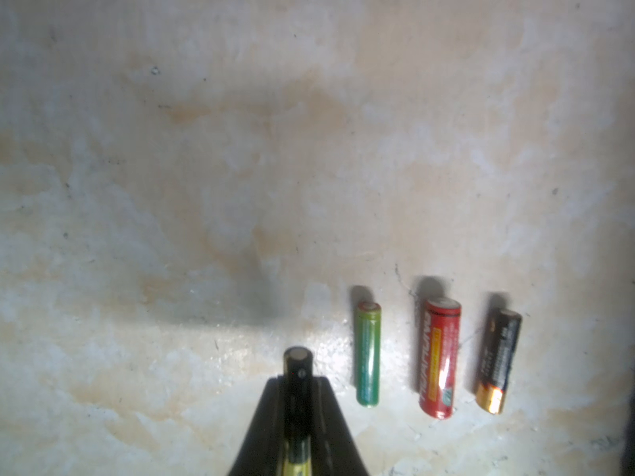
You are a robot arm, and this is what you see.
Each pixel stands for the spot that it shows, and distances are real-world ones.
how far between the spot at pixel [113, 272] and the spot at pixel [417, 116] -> roughly 144 mm
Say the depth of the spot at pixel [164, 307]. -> roughly 117 mm
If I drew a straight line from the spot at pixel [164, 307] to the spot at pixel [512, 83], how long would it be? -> roughly 170 mm
